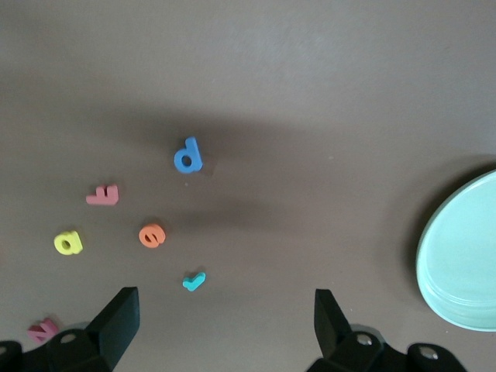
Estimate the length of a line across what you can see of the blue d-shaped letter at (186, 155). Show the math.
Physical size ≈ 2.5 cm
Endpoints: (174, 159), (199, 152)
Size in pixels = √((199 − 174)² + (159 − 152)²) = 26 px
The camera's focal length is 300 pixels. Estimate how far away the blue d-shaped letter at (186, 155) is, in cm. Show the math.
Distance from the camera = focal length × physical size / size in pixels = 300 × 2.5 / 26 = 28.8 cm
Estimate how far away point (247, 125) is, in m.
0.29
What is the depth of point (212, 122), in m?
0.29
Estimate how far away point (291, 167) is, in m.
0.30
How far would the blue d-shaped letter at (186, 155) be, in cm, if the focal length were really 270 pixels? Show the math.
Distance from the camera = focal length × physical size / size in pixels = 270 × 2.5 / 26 = 26.0 cm
